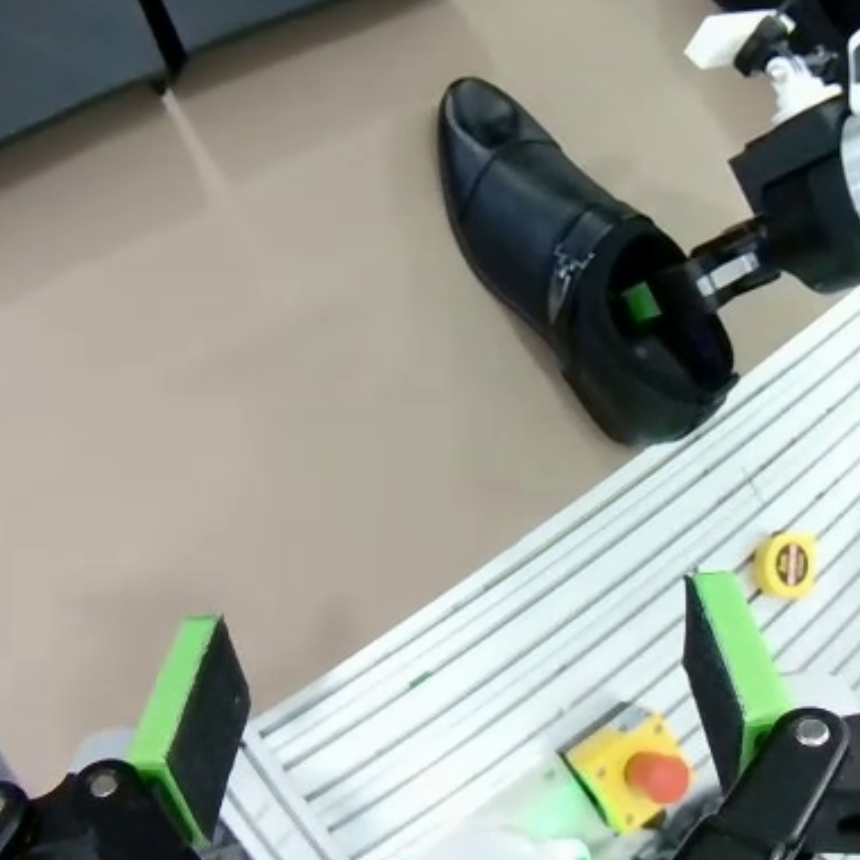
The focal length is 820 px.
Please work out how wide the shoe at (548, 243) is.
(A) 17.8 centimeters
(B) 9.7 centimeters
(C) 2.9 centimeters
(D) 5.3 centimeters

(B)

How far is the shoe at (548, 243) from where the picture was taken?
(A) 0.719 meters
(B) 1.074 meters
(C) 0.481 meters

(C)

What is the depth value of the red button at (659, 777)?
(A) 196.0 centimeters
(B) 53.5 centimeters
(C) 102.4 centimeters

(B)

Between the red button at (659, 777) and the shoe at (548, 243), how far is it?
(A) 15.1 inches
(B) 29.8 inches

(A)

